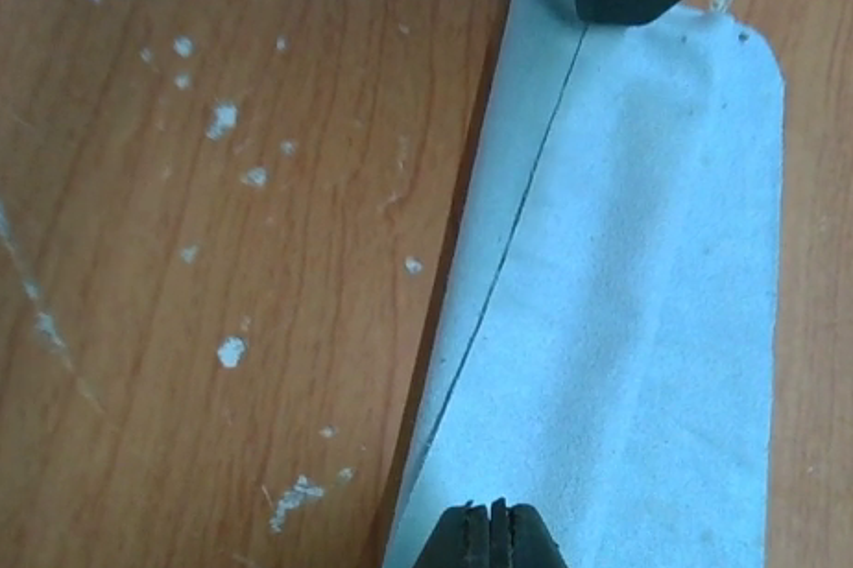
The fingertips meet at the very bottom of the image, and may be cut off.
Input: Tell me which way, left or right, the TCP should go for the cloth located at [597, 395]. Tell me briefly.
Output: Right, that's it.
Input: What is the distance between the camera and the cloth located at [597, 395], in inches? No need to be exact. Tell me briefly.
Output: About 5 inches from the camera.
